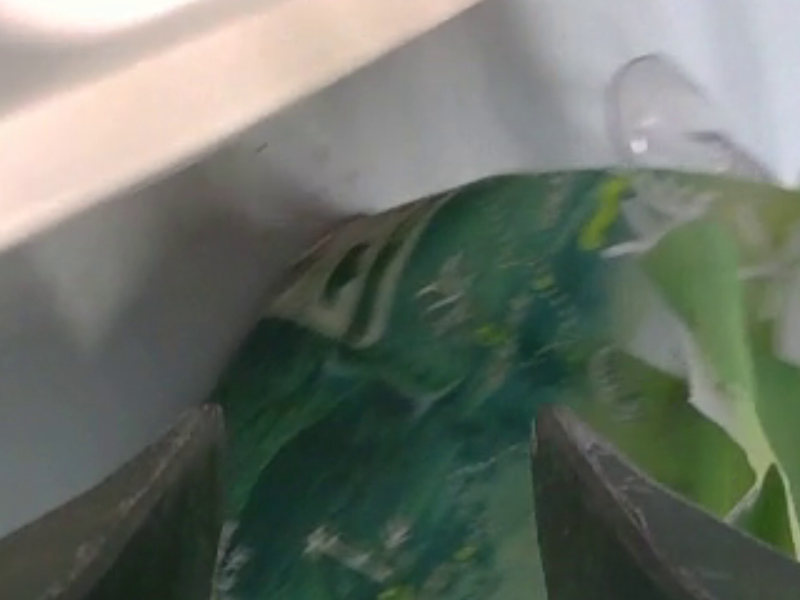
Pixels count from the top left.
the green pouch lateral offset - Right by 3.2 inches.
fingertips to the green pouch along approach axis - 2.3 inches.
